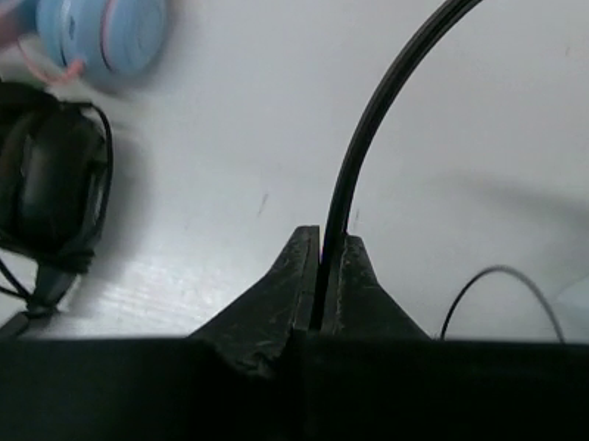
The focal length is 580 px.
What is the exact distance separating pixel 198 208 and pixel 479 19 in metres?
0.250

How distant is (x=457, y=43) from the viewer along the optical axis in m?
0.416

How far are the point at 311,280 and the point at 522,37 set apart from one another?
0.379 m

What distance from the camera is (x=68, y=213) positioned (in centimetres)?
34.5

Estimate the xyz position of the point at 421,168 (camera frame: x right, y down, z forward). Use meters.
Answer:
(0.090, -0.037, 0.400)

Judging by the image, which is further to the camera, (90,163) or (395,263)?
(395,263)

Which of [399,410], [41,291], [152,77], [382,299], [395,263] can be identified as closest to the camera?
[399,410]

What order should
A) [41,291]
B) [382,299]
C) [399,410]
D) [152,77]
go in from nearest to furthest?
[399,410] → [382,299] → [41,291] → [152,77]

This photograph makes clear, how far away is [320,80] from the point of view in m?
0.413

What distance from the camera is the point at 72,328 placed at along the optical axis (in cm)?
38.8

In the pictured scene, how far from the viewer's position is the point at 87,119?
1.183 ft

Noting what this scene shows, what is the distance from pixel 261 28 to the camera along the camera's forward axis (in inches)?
16.57

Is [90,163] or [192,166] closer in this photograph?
[90,163]

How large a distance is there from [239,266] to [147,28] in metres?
0.165

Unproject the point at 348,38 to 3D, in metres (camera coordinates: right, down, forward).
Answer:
(0.040, -0.134, 0.418)

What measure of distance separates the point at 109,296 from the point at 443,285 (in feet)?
0.720

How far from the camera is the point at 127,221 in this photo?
1.308 ft

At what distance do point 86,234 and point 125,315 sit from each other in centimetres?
6.3

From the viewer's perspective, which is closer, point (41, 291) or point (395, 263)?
point (41, 291)

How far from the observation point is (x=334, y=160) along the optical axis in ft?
1.321

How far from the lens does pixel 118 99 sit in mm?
413

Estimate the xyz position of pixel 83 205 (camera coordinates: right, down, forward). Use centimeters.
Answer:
(-12.3, -1.0, 35.1)

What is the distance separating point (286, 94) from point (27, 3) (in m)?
0.171
